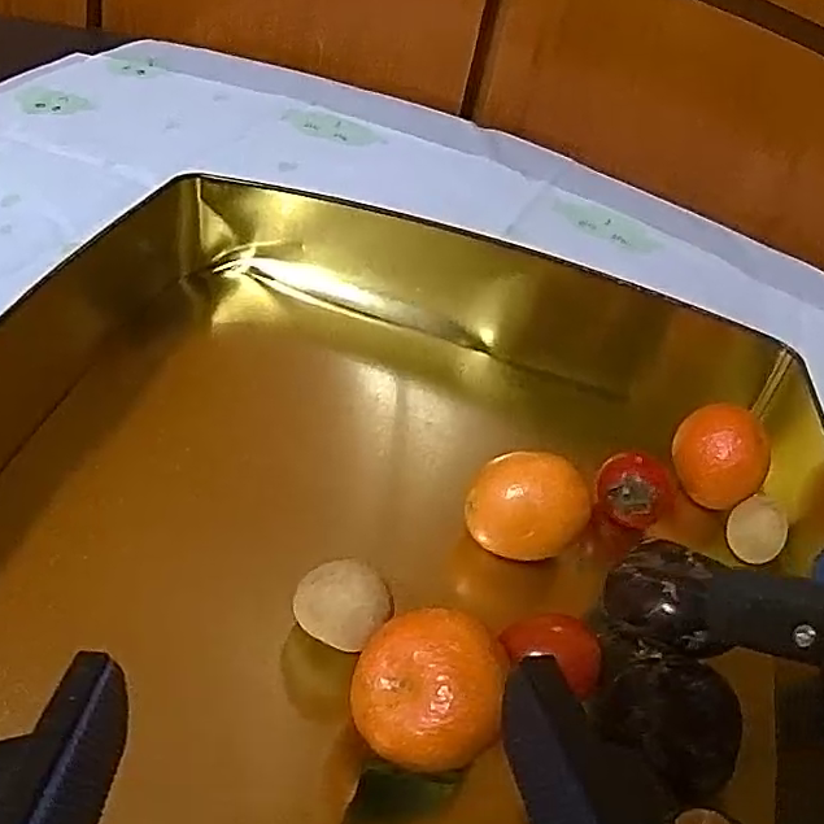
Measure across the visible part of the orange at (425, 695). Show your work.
Real span ~ 4.1 cm
Edges: (414, 772), (439, 608)
Apparent span = sqrt((439 - 414)**2 + (772 - 608)**2) = 166 px
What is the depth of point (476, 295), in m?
0.319
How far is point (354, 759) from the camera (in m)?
0.199
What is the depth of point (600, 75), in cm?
48.8
